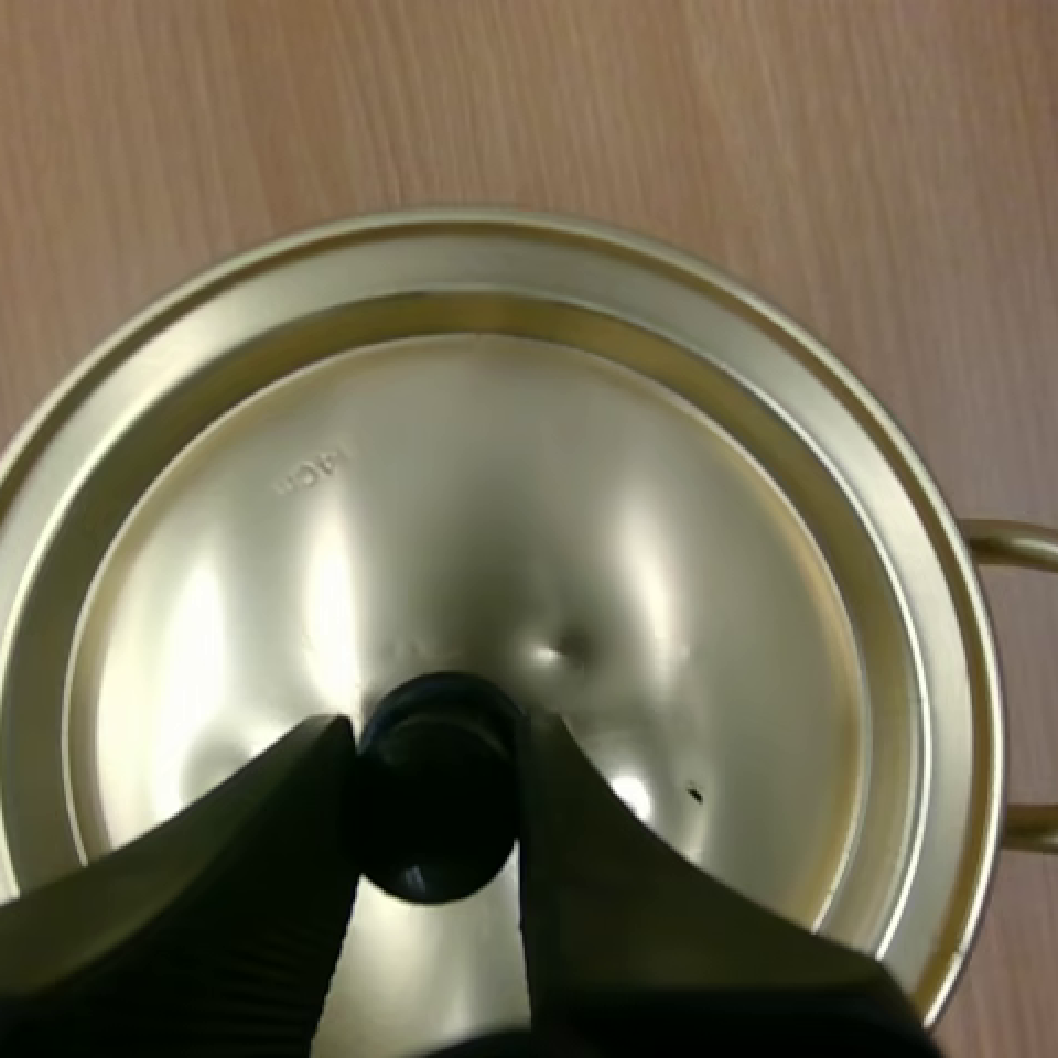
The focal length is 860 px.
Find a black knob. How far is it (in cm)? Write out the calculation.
Pixel: (437, 761)
Opposite edges: (434, 905), (439, 675)
Span in the image = sqrt((439 - 434)^2 + (905 - 675)^2) = 230 px
Real span ≈ 3.3 cm
Depth = focal length * real span / span in the image = 860 * 3.3 / 230 = 12.3 cm
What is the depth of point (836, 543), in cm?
14.2
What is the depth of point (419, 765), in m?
0.118
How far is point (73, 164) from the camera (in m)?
0.225
